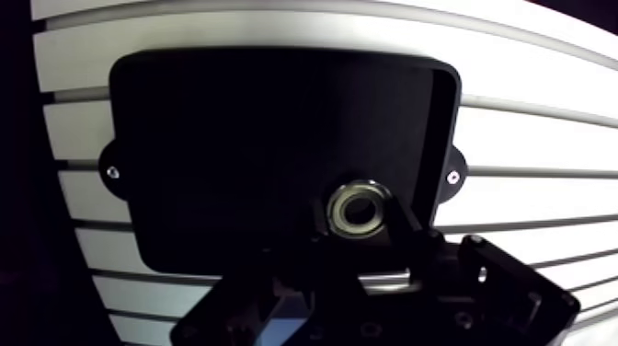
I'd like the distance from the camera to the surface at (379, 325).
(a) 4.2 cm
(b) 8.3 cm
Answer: (b) 8.3 cm
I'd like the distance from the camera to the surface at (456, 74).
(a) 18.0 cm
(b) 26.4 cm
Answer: (a) 18.0 cm
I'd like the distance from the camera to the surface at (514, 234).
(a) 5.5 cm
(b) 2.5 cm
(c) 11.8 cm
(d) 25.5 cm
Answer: (d) 25.5 cm
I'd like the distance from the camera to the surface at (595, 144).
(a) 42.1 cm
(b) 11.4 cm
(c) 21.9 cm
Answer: (c) 21.9 cm
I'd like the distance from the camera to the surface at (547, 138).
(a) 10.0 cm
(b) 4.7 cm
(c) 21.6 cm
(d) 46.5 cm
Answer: (c) 21.6 cm
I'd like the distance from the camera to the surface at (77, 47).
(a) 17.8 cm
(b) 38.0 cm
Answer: (a) 17.8 cm
